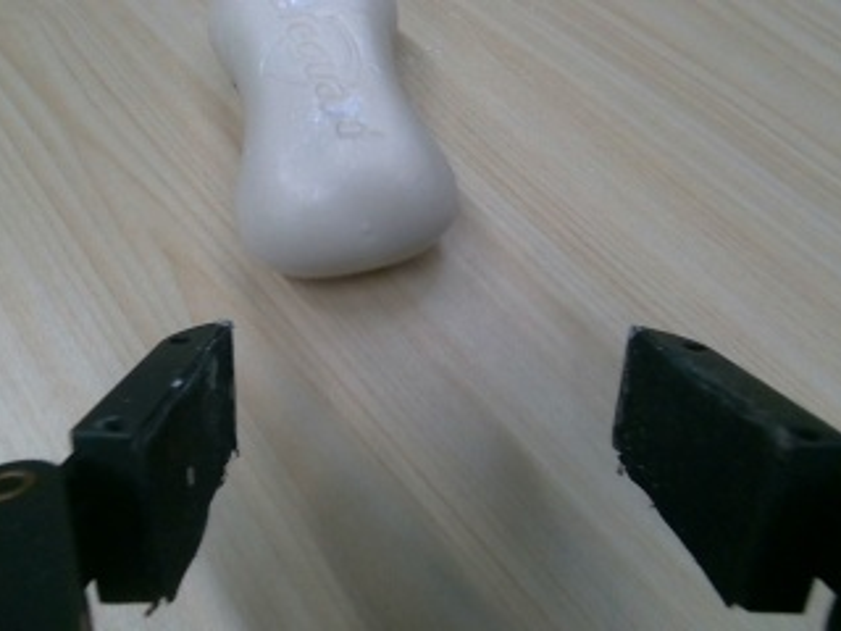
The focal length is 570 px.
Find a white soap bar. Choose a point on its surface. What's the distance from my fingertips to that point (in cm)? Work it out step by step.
Where the fingertips would meet: at (414, 348), depth ≈ 11.2 cm
White soap bar: at (345, 193), depth ≈ 11.9 cm
Forward = object depth − fingertip depth = 11.9 − 11.2 = 0.7 cm
Right of the fingertips ≈ -1.4 cm
Down from the fingertips ≈ -3.2 cm
Straight-line distance = √(forward² + right² + down²) = √(0.7² + (-1.4)² + (-3.2)²) = 3.6 cm
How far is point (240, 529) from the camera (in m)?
0.124
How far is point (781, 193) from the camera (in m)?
0.159
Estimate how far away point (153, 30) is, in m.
0.176
